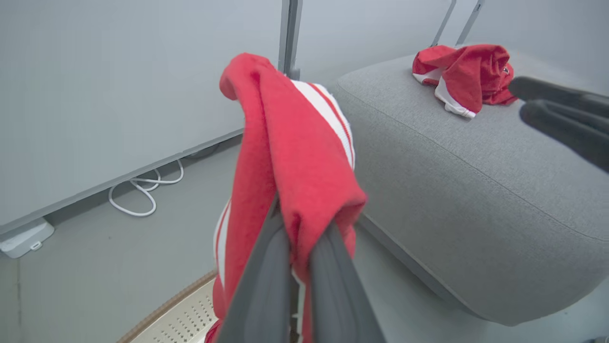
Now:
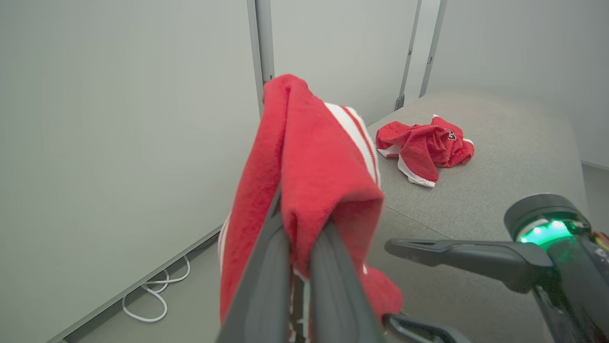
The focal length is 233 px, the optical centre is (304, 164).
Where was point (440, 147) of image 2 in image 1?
[494, 72]
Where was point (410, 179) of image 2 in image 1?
[447, 106]
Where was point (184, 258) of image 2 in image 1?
[178, 162]
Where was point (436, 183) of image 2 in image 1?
[476, 115]
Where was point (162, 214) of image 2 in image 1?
[158, 106]
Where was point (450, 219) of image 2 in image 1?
[486, 153]
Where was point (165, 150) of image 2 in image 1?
[167, 26]
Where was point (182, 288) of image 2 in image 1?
[174, 191]
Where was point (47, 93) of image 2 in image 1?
out of view
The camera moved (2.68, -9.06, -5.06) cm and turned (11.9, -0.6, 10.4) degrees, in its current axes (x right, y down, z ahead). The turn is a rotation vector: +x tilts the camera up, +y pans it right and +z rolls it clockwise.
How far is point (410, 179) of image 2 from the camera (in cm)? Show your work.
In image 1: (447, 106)
Lens distortion: small
With the camera's turn undone = (447, 106) rotated by (-11.9, 0.6, -10.4) degrees = (436, 131)
Parallax in y = 131 - 179 = -48 px
Pixels from centre = 131 - 164 = -33 px
Depth = (focal length * move down - pixels from centre * move ahead) / parallax = (233 * (-9.06) - (-33) * (-5.06)) / (-48) = (-2110.98 - 166.98) / (-48) = -2277.96 / (-48) = 47.5 cm
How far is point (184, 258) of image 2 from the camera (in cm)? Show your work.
In image 1: (178, 162)
Lens distortion: small
With the camera's turn undone = (178, 162) rotated by (-11.9, 0.6, -10.4) degrees = (184, 234)
Parallax in y = 234 - 258 = -24 px
Pixels from centre = 234 - 164 = 70 px
Depth = (focal length * move down - pixels from centre * move ahead) / parallax = (233 * (-9.06) - 70 * (-5.06)) / (-24) = (-2110.98 - (-354.2)) / (-24) = -1756.78 / (-24) = 73.2 cm
